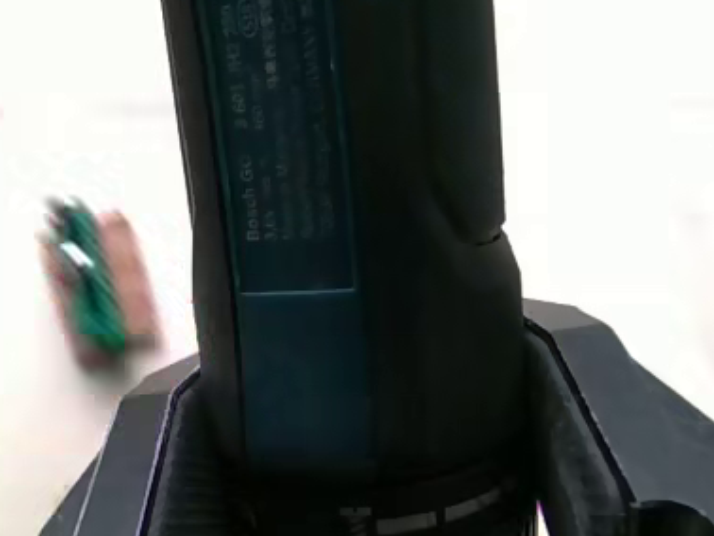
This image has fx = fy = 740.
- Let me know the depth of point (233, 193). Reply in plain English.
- It's 68 millimetres away.
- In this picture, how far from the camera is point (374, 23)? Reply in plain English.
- 64 millimetres from the camera.
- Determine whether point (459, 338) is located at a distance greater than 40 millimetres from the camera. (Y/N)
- Y
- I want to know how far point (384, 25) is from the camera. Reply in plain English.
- Maybe 64 millimetres.
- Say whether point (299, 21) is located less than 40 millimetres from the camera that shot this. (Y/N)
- N
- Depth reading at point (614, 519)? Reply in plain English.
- I'd say 61 millimetres.
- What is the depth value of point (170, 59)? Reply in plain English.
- Roughly 76 millimetres.
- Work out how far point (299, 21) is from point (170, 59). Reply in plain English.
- Approximately 18 millimetres.
